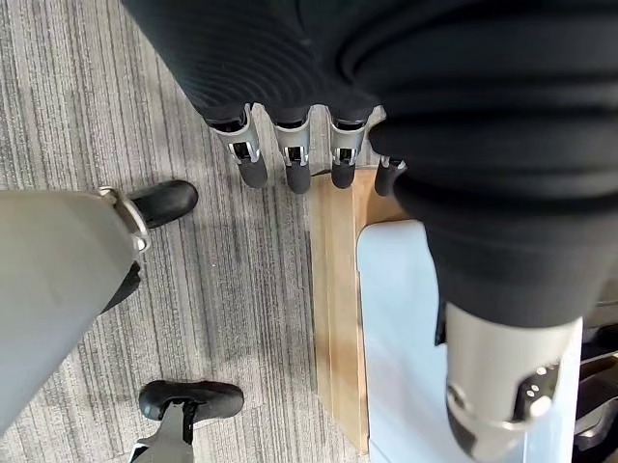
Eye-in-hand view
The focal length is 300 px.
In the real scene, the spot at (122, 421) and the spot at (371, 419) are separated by 447 millimeters, point to point.
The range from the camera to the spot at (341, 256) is 527 millimeters.
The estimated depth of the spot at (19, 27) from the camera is 453 millimeters.
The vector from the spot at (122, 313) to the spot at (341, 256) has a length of 396 millimeters.
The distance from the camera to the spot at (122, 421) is 551 millimeters.
